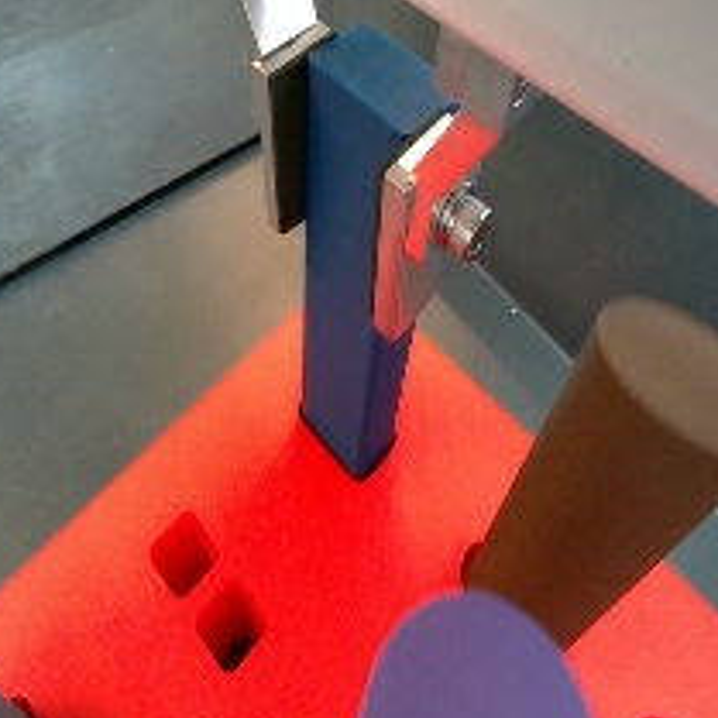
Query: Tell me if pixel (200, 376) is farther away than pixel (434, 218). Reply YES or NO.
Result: YES.
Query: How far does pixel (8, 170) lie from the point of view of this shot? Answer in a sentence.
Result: It's 11.4 in away.
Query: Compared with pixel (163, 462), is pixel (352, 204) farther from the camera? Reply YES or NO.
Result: NO.
